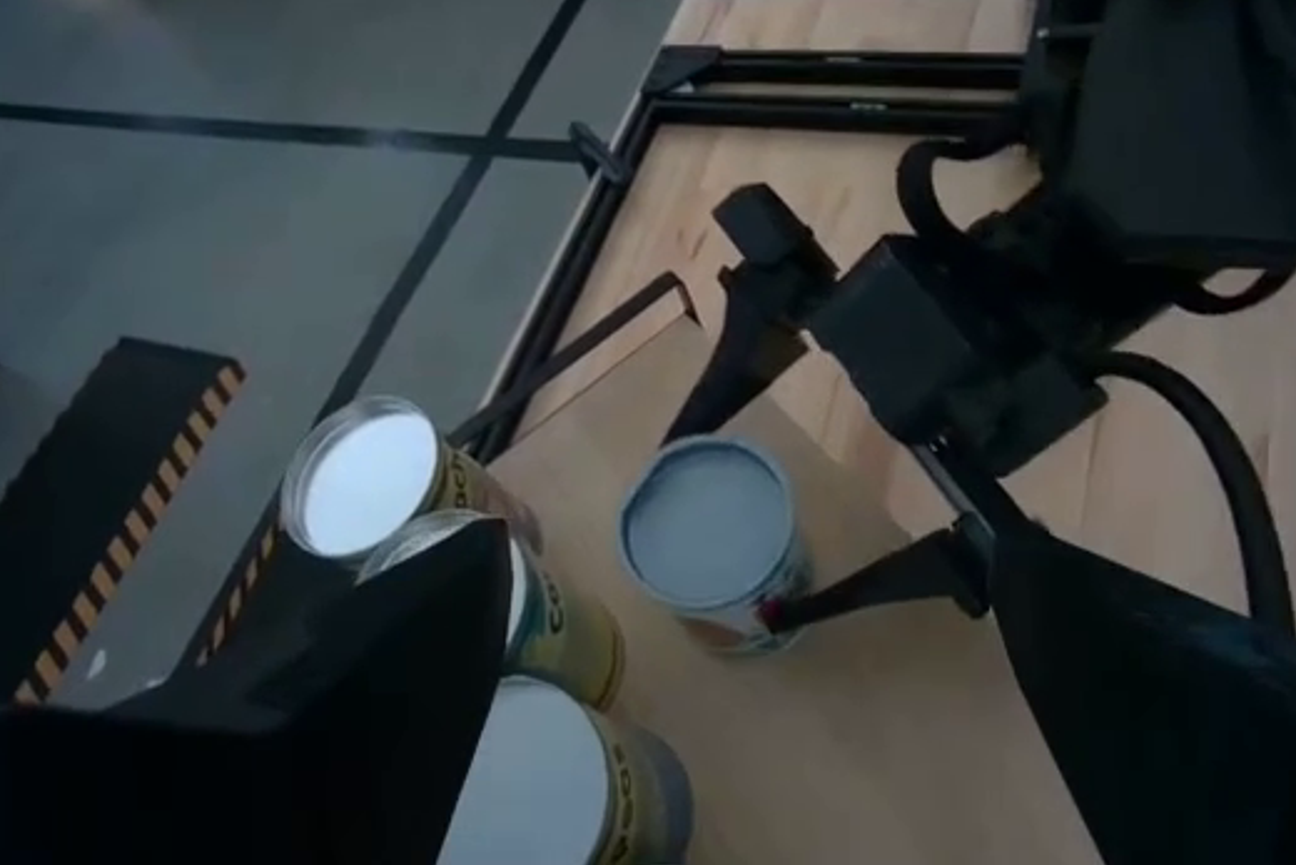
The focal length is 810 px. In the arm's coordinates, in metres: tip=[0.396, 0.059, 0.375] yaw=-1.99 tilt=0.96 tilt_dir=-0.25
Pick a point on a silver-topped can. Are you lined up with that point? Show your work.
Silver-topped can: at (377, 472)
Spot straight below the gripper: (873, 818)
Error right in the picture ≈ -0.165 m
Error up in the picture ≈ 0.109 m
Picture right, in the arm's axes = (cos(yaw), sin(yaw)) = (cos(-1.99), sin(-1.99)) = (-0.407, -0.913)
Picture up, in the arm's axes = (-sin(yaw), cos(yaw)) = (0.913, -0.407)
Move = error right · picture right + error up · picture up = -0.165 · (-0.407, -0.913) + 0.109 · (0.913, -0.407) = (0.167, 0.106) m
New position = tip + move = (0.396, 0.059) + (0.167, 0.106) = (0.563, 0.165) m
Length of the move = √(0.167² + 0.106²) = 0.198 m
Lined up (within 0.02 m)? 0.198 ≥ 0.02, so no
